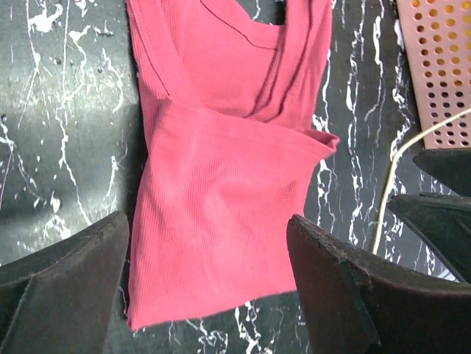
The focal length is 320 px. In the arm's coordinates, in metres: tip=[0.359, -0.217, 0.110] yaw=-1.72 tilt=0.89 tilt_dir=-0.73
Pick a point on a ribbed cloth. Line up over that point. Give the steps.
Ribbed cloth: pixel (231, 69)
Where the gripper would land: (145, 192)
Offset right in the picture: about 0.085 m
Offset up in the picture: about 0.088 m
Picture right, in the arm's axes = (cos(yaw), sin(yaw)) = (cos(-1.72), sin(-1.72)) = (-0.149, -0.989)
Picture up, in the arm's axes = (-sin(yaw), cos(yaw)) = (0.989, -0.149)
Move = offset right * picture right + offset up * picture up = 0.085 * (-0.149, -0.989) + 0.088 * (0.989, -0.149) = (0.074, -0.097) m
Target = tip + move = (0.359, -0.217) + (0.074, -0.097) = (0.433, -0.314) m
Length of the move = sqrt(0.074^2 + (-0.097)^2) = 0.122 m
Lined up before moving (within 0.02 m)? 0.122 >= 0.02, so no
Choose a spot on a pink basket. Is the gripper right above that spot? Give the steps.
Pink basket: pixel (438, 22)
Where the gripper would land: (145, 192)
Offset right in the picture: about 0.346 m
Offset up in the picture: about 0.159 m
Picture right, in the arm's axes = (cos(yaw), sin(yaw)) = (cos(-1.72), sin(-1.72)) = (-0.149, -0.989)
Picture up, in the arm's axes = (-sin(yaw), cos(yaw)) = (0.989, -0.149)
Move = offset right * picture right + offset up * picture up = 0.346 * (-0.149, -0.989) + 0.159 * (0.989, -0.149) = (0.106, -0.366) m
Target = tip + move = (0.359, -0.217) + (0.106, -0.366) = (0.465, -0.583) m
Length of the move = sqrt(0.106^2 + (-0.366)^2) = 0.381 m
Lined up (within 0.02 m)? 0.381 >= 0.02, so no
